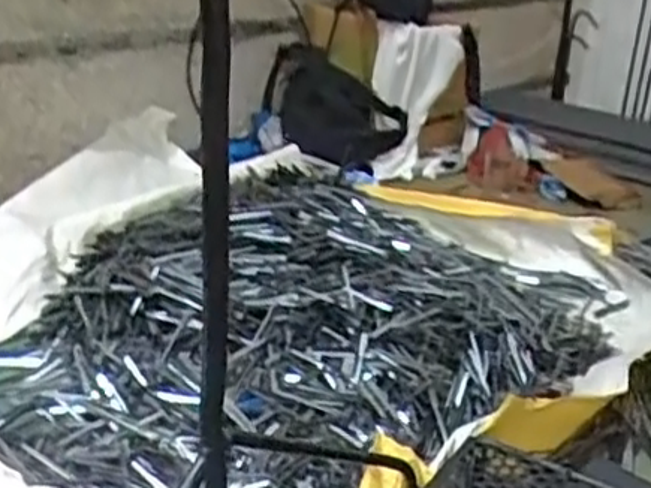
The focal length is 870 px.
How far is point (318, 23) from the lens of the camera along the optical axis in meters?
1.701

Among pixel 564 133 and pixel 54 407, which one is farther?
pixel 564 133

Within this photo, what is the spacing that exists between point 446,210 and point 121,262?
464 millimetres

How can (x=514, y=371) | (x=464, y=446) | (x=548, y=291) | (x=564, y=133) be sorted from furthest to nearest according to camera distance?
(x=564, y=133)
(x=548, y=291)
(x=514, y=371)
(x=464, y=446)

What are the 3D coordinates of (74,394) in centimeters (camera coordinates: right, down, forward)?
(-22.5, 13.4, 77.9)

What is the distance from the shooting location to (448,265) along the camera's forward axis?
989 millimetres

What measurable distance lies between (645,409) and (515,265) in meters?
0.322

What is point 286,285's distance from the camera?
0.920m

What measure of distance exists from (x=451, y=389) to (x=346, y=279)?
0.194 metres

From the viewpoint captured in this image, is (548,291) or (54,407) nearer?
(54,407)

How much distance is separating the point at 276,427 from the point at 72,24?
81.6 centimetres

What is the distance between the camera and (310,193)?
110.6 centimetres

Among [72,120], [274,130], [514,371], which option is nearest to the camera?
[514,371]

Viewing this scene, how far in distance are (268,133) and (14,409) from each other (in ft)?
2.940

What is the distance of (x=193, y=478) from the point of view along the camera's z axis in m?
0.366

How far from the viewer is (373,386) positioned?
2.586ft

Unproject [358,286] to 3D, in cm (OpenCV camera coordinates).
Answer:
(3.4, 4.5, 91.5)

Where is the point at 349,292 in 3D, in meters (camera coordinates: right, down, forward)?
(0.025, 0.051, 0.909)

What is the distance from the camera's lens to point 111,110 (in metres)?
1.444

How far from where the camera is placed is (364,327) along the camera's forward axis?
2.876 ft

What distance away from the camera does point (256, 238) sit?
3.059ft

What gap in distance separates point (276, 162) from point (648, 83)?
1119 millimetres

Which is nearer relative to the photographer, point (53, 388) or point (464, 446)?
point (464, 446)
